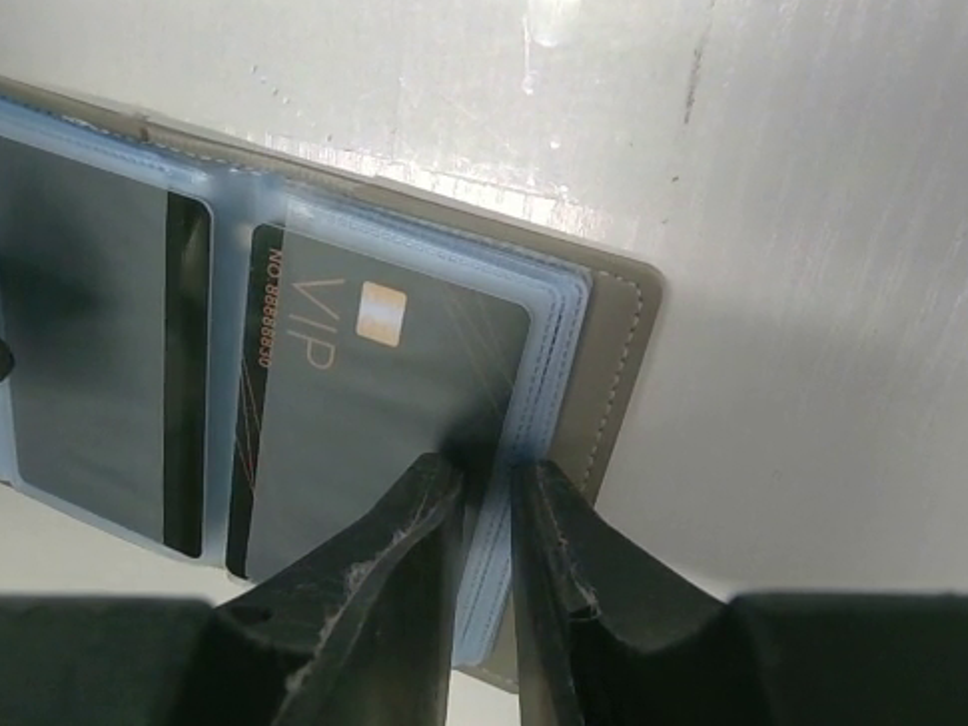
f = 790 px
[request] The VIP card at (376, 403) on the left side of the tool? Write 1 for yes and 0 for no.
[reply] 1
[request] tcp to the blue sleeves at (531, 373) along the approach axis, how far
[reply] I'd say 0.4 inches.
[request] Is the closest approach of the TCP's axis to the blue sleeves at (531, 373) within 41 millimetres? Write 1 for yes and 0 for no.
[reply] 1
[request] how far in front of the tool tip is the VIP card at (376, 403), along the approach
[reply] 0.5 inches or so.
